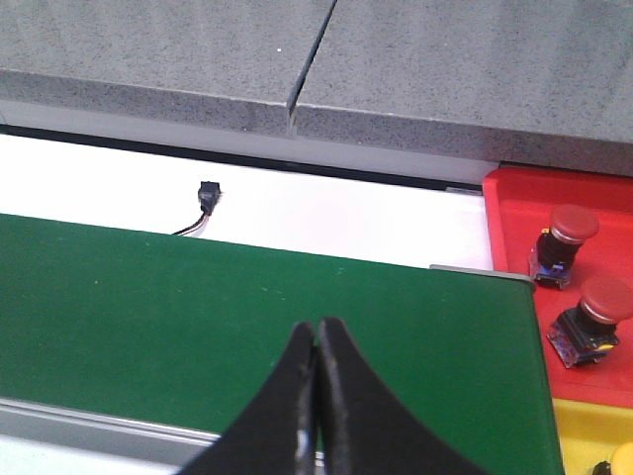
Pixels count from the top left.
Q1. To get to the yellow tray at [580, 435], does the green belt at [199, 318] need to travel up or down in the frame?
(A) down (B) up
A1. (A) down

Q2. The yellow tray at [580, 435] stays put; if you carried the green belt at [199, 318] there, would you move it right or left across the image?
(A) left (B) right
A2. (B) right

